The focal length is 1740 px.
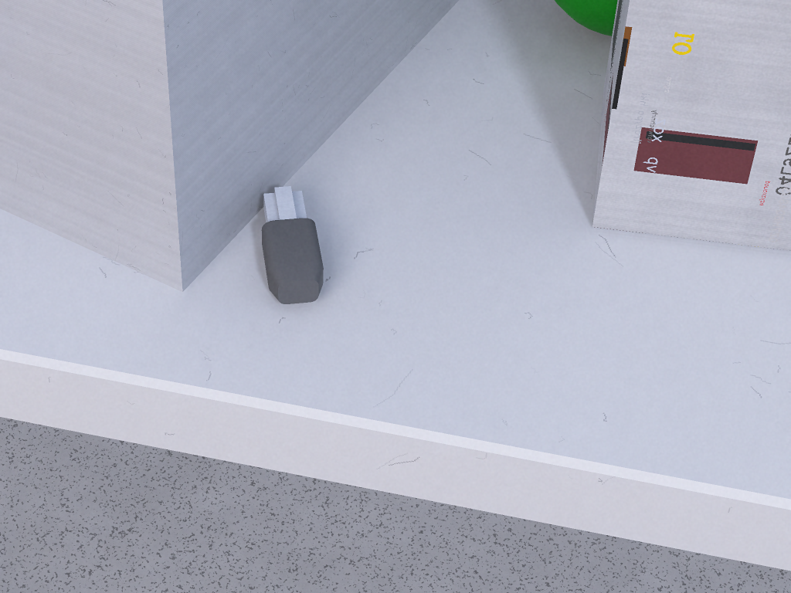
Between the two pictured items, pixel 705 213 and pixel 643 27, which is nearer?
pixel 643 27

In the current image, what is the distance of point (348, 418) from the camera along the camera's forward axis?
1.565 feet

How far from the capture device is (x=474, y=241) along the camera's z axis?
0.527 meters

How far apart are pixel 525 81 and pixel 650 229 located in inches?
3.19

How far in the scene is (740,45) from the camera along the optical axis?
47.8 cm

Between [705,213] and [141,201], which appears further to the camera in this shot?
[705,213]

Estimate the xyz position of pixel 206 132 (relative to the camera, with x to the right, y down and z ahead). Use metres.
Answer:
(-0.052, -0.045, 0.482)

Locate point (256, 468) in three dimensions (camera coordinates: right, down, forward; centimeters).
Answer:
(-10.9, 13.6, 137.1)

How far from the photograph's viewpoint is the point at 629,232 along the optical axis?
0.533m

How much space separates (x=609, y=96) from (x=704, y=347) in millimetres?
81

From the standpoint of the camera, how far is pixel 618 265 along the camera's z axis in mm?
522

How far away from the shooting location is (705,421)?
48.1 centimetres

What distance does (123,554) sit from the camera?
1.308 meters

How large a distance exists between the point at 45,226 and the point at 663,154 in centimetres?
18.5

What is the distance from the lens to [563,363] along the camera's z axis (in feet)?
1.620

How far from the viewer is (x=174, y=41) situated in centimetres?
44.6

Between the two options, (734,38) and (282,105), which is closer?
(734,38)

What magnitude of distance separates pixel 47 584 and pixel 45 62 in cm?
87.5

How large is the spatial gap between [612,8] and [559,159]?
2.15 inches

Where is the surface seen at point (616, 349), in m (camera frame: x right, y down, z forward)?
(0.063, 0.015, 0.498)

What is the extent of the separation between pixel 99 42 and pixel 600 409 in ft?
0.553
